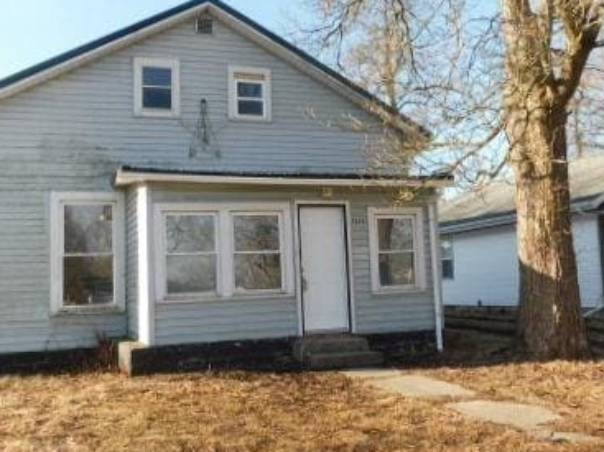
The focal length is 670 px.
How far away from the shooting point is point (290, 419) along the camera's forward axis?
7.00 metres

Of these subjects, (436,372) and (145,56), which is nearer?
(436,372)

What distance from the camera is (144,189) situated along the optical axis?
1074 cm

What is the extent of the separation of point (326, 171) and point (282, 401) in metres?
6.21

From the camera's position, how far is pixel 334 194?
39.0 feet

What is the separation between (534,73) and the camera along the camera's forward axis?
913 centimetres

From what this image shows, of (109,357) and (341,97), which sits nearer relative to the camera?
(109,357)

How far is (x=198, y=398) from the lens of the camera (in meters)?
8.27

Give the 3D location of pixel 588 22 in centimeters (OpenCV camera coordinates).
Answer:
(373, -266, 862)

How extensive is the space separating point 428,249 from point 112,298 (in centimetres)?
577

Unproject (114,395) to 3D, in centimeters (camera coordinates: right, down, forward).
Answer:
(-238, 216, 869)

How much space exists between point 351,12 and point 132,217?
5.37 metres

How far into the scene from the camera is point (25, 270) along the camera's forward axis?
11527 millimetres

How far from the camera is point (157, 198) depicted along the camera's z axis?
35.2 feet

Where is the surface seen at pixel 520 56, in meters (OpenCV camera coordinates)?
(3.02, -2.34, 9.16)

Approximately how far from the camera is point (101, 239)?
12092 mm

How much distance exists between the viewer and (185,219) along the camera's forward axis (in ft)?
36.2

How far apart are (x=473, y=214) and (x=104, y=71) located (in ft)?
46.3

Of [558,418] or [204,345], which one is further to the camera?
[204,345]

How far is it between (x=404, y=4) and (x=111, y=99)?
5.58 m

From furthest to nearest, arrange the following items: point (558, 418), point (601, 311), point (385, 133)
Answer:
point (601, 311), point (385, 133), point (558, 418)

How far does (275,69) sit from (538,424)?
905 cm

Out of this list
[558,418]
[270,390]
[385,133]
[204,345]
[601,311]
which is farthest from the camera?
[601,311]
